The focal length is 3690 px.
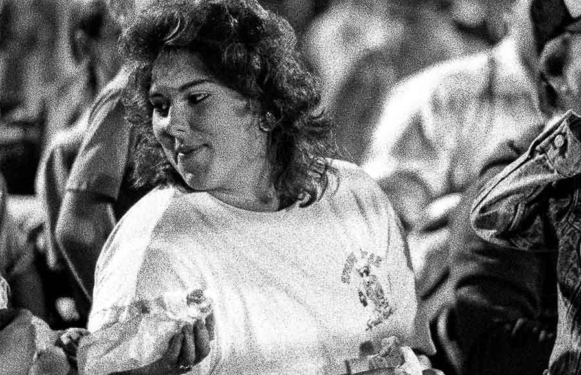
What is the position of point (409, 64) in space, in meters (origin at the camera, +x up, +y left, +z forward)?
(0.50, -0.49, 15.12)

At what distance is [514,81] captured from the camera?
10454 millimetres

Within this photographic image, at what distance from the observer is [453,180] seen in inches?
417

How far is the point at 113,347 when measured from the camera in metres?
5.45

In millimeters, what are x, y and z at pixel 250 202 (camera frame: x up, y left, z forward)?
(-24, 65, 6045)

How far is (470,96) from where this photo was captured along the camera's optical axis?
10.6 meters

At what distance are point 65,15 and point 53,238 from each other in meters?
6.05

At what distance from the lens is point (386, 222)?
20.9 feet

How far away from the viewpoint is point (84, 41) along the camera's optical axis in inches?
409

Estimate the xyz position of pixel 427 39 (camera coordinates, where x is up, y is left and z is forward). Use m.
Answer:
(0.61, -0.56, 15.20)

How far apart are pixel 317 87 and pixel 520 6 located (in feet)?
14.0

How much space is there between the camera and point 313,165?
617 cm

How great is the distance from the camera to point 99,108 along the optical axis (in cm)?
806

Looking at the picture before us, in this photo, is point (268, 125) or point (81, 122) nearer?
point (268, 125)

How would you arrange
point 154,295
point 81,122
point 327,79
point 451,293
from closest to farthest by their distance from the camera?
point 154,295 → point 451,293 → point 81,122 → point 327,79

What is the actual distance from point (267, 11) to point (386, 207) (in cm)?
47

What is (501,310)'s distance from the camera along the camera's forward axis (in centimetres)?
743

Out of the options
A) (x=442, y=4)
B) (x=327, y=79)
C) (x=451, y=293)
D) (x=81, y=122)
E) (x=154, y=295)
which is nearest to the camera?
(x=154, y=295)

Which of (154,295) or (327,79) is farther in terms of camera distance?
(327,79)

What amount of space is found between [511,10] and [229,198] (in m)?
5.02

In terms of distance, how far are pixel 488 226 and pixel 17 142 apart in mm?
5338

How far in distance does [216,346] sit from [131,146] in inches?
84.2
